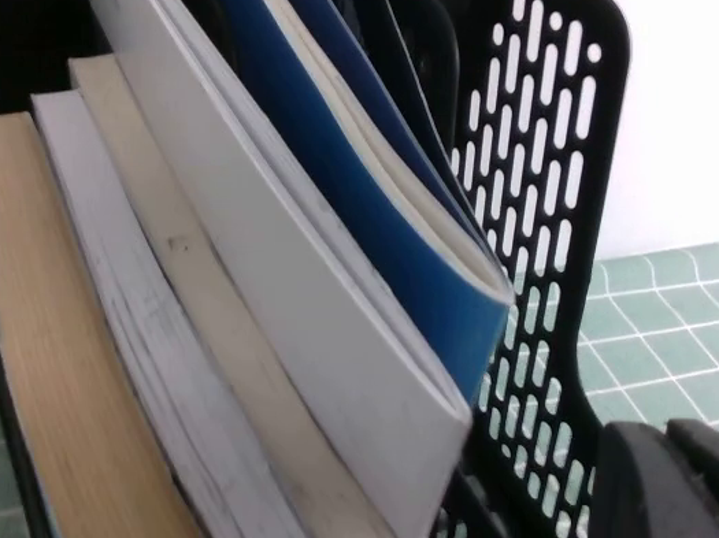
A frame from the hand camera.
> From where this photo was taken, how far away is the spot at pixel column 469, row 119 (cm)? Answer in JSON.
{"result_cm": 44.0}
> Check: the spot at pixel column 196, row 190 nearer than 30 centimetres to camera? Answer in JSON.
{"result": true}
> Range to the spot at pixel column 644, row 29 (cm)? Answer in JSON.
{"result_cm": 53.4}
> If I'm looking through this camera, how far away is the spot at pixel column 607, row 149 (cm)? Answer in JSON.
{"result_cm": 36.7}
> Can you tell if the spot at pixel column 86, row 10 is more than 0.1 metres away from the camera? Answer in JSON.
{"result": true}
